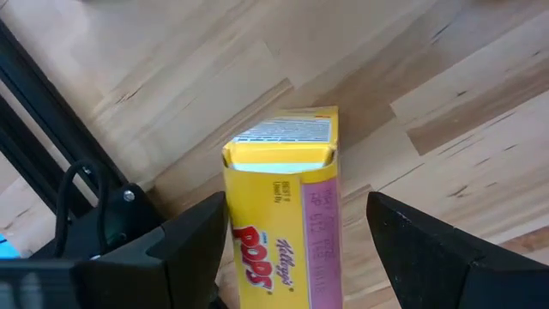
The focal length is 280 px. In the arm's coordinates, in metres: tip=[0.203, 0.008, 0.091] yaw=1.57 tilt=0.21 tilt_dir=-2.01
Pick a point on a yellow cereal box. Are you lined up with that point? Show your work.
Yellow cereal box: pixel (280, 155)
Going straight down, the gripper lands at: (301, 205)
Error right in the image ≈ -0.005 m
Error up in the image ≈ 0.024 m
Image right, in the arm's axes = (cos(yaw), sin(yaw)) = (cos(1.57), sin(1.57)) = (0.001, 1.000)
Image up, in the arm's axes = (-sin(yaw), cos(yaw)) = (-1.000, 0.001)
Move = error right × image right + error up × image up = -0.005 × (0.001, 1.000) + 0.024 × (-1.000, 0.001) = (-0.024, -0.005) m
Goal = tip + move = (0.203, 0.008) + (-0.024, -0.005) = (0.179, 0.003) m
Distance to move = √((-0.024)² + (-0.005)²) = 0.025 m
Lined up (within 0.02 m)? 0.025 ≥ 0.02, so no
